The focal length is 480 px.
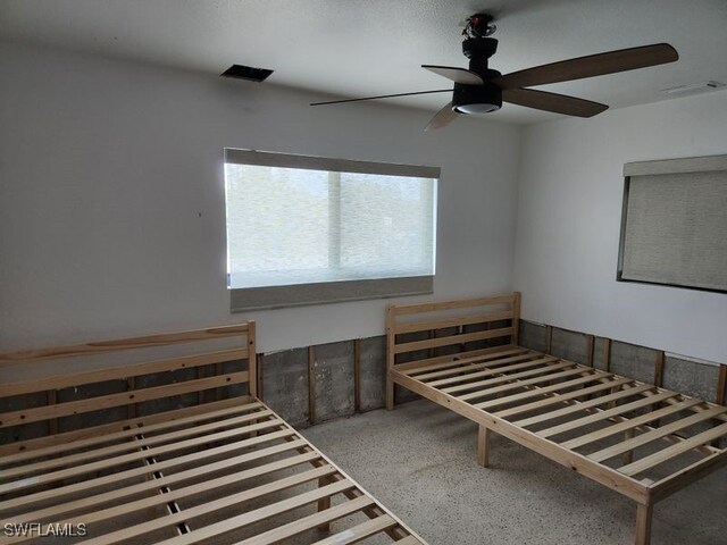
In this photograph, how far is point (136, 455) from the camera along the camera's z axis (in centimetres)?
224

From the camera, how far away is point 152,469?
2.14 meters

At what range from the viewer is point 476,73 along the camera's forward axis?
1919 mm

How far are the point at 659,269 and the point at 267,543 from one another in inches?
117

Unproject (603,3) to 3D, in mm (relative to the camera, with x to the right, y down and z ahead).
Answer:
(879, -983, 1769)

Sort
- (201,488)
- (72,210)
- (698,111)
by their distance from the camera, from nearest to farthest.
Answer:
(201,488), (72,210), (698,111)

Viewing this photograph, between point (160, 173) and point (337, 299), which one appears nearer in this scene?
point (160, 173)

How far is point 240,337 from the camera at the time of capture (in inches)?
117

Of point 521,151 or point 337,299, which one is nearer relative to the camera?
point 337,299

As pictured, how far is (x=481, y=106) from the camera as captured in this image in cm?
192

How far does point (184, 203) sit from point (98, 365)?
3.22 ft

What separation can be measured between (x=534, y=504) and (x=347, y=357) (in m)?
1.52

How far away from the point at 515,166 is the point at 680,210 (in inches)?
54.0

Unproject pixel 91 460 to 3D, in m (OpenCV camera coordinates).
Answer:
(-1.29, 0.89, 2.30)

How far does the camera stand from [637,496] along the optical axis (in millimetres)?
2043

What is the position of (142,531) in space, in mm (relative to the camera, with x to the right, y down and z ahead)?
(-790, 928, 1729)

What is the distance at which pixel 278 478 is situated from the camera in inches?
104

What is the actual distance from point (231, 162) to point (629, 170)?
2674 millimetres

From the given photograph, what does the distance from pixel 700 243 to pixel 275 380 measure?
2.84m

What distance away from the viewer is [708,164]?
2.93 metres

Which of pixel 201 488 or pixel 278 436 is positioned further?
pixel 278 436

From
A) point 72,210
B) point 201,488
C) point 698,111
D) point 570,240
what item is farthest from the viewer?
point 570,240

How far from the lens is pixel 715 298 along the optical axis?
297 centimetres
